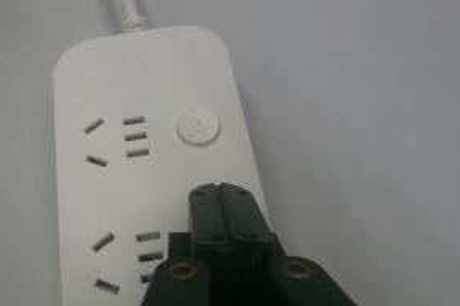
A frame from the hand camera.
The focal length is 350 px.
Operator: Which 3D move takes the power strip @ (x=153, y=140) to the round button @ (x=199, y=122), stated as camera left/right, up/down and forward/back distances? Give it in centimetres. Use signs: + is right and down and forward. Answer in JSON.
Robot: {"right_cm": 1.6, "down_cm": -0.6, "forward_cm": 0.0}
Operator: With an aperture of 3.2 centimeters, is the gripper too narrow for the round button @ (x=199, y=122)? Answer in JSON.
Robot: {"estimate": false}
